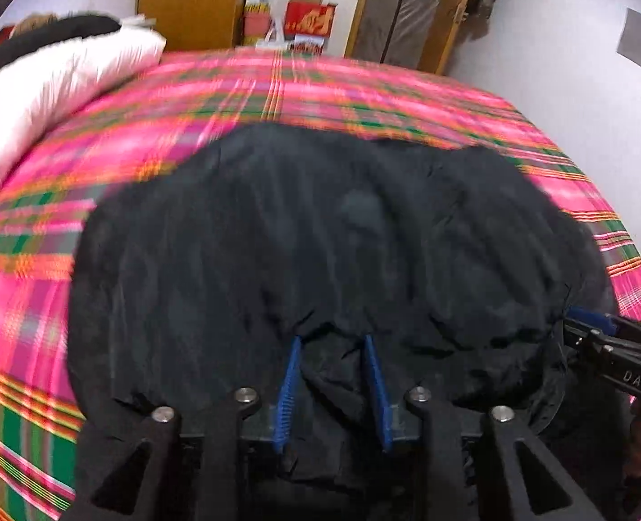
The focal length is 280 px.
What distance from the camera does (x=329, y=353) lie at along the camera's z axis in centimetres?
11.6

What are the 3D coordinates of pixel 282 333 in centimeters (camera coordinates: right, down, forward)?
(-1.6, 3.0, 11.2)

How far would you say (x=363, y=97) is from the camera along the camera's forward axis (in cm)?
51.9

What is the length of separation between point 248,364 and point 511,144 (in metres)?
0.725

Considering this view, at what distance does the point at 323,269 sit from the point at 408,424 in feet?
0.263

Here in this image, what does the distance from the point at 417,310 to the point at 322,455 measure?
8.3cm

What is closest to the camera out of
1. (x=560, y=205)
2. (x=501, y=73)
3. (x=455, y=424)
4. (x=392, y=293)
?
(x=455, y=424)

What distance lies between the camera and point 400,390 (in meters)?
0.079

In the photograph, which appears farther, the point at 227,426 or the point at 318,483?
the point at 318,483

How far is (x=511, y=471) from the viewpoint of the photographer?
0.038m

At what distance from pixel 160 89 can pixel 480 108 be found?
0.882 meters

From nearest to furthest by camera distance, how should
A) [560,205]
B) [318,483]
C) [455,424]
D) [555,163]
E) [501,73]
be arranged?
1. [455,424]
2. [318,483]
3. [560,205]
4. [555,163]
5. [501,73]

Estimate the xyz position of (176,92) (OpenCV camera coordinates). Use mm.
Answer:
(-305, -355, 447)

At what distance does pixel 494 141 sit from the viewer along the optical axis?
512 mm

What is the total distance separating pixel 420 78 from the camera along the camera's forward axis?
2.577 ft

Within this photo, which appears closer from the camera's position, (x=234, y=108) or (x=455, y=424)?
(x=455, y=424)

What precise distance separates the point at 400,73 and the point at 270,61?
45.2 cm

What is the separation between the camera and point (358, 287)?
0.130m

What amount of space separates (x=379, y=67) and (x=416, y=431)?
1043 millimetres

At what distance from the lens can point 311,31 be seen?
172.9 centimetres

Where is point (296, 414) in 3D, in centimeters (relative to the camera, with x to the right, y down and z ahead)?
(-1.0, 6.2, 10.0)

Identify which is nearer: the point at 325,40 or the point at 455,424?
the point at 455,424

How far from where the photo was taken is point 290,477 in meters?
0.086
